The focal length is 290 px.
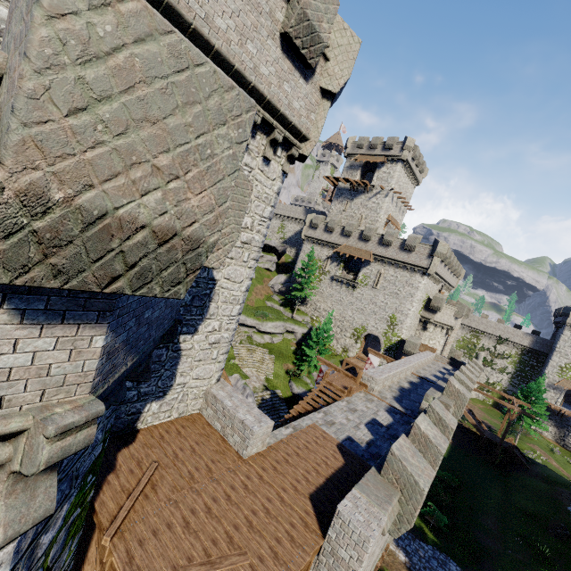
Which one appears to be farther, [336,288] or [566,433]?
[566,433]

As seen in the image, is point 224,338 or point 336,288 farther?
point 336,288

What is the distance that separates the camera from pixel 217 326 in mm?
9758

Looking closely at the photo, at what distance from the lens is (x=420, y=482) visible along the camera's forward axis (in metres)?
8.02

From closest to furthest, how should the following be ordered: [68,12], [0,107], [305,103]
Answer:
[68,12], [0,107], [305,103]

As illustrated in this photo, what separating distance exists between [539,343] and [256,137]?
6869 cm

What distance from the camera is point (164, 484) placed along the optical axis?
7.18 metres

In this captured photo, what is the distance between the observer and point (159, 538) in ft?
19.5

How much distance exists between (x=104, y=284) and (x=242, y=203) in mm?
3841

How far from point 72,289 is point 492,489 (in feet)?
136

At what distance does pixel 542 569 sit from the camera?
20.3m

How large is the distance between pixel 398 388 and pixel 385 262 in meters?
21.4

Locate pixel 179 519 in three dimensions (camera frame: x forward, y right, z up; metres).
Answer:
(6.46, -2.39, -5.30)

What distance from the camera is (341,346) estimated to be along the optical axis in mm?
40250

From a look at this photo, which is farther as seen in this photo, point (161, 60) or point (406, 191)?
point (406, 191)

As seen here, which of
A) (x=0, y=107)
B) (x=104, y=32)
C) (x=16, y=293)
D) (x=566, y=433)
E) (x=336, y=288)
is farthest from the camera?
(x=566, y=433)

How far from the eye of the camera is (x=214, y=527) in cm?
654

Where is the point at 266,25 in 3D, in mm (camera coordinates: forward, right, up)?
(7242, -487, 6597)

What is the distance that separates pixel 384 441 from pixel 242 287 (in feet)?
31.1

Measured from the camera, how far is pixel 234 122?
87.0 inches

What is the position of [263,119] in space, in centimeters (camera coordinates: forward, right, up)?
(829, -63, 481)

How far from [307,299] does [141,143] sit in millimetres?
43134

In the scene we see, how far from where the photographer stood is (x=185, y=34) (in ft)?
19.9
